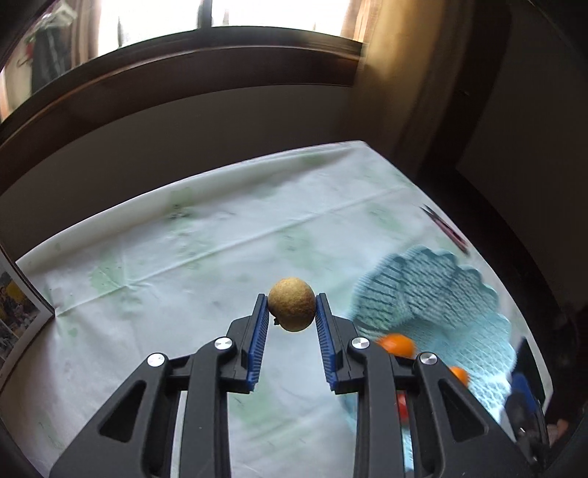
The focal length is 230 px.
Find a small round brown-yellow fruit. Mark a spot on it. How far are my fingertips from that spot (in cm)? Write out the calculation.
Where the fingertips would meet: pixel (291, 302), depth ≈ 13.1 cm
Small round brown-yellow fruit: pixel (291, 310), depth ≈ 10.6 cm
Ahead = object depth - fingertip depth = 10.6 - 13.1 = -2.5 cm
Right of the fingertips ≈ 0.0 cm
Down from the fingertips ≈ -0.2 cm
Distance = √(ahead² + right² + down²) = √((-2.5)² + 0.0² + (-0.2)²) = 2.5 cm
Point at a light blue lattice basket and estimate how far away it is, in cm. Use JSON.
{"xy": [441, 294], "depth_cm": 20.9}
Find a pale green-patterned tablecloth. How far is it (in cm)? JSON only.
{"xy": [220, 239], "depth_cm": 24.3}
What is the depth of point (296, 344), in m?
0.188
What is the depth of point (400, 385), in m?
0.061
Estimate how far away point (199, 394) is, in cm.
5.0
